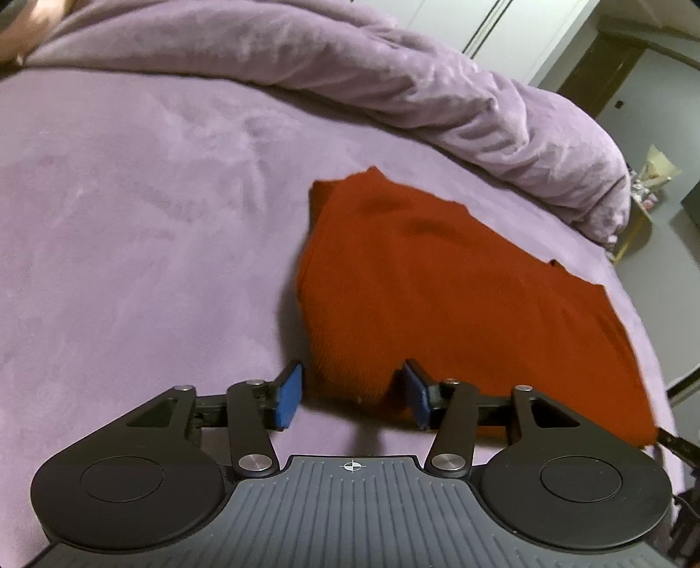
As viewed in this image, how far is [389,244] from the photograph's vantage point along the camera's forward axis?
0.215 metres

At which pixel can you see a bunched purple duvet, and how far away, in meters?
[394,74], 0.389 meters

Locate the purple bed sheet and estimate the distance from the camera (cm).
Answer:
(131, 245), 17.0 cm

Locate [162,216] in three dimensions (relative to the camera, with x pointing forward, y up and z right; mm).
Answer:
(195, 49, -128)

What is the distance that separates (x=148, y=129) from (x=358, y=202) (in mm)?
216

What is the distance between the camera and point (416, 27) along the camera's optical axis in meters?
1.492

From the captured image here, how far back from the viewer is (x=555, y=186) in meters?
0.526

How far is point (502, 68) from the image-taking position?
1.557 m

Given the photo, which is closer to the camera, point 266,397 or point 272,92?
point 266,397

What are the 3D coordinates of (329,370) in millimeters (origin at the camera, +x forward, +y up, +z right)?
(141, -36, -9)

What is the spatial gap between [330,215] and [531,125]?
1.737 feet

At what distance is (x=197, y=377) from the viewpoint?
0.470ft

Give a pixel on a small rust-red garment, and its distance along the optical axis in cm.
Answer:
[438,297], 20.4 cm

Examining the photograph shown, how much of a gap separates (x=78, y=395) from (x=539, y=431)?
0.178 m

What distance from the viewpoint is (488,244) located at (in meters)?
0.286

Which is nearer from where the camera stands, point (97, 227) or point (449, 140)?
point (97, 227)

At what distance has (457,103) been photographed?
429mm

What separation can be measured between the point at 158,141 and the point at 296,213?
151mm

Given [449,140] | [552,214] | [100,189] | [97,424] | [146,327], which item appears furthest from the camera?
[552,214]

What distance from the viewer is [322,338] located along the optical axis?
0.485 ft
